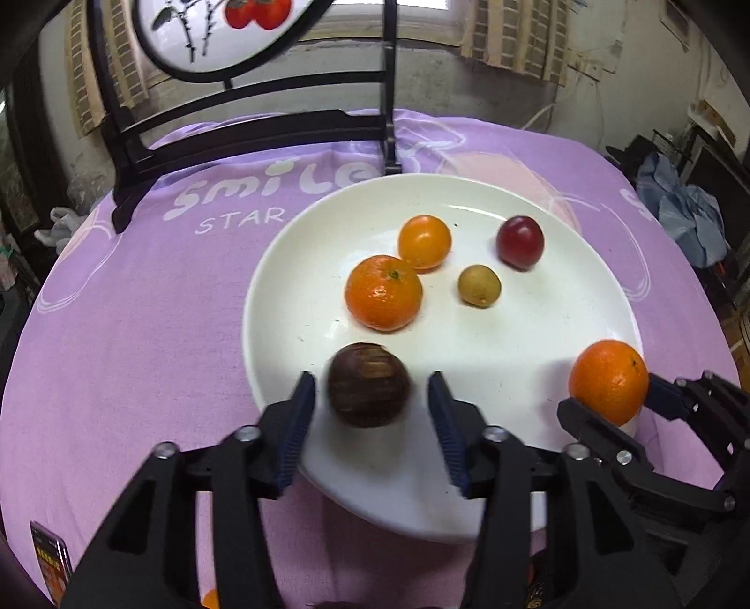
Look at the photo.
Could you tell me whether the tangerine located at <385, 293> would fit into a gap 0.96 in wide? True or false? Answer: false
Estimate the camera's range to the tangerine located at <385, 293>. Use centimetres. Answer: 14.8 cm
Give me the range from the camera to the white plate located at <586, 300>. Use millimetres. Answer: 176 mm
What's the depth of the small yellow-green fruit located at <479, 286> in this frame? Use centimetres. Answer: 16.4 cm
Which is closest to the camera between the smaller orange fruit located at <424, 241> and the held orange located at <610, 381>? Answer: the held orange
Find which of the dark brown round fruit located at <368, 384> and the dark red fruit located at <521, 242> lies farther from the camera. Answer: the dark red fruit
